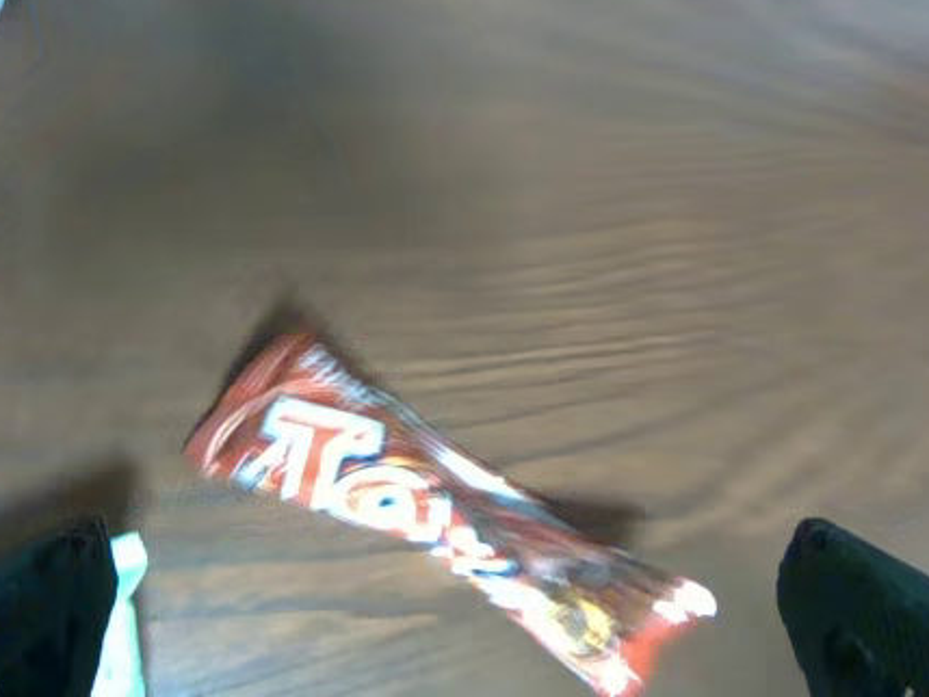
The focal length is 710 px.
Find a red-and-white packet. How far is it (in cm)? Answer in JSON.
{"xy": [315, 440], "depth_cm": 20.7}
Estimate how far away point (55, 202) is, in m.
0.203
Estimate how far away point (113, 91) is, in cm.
21.5
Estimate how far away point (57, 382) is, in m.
0.196
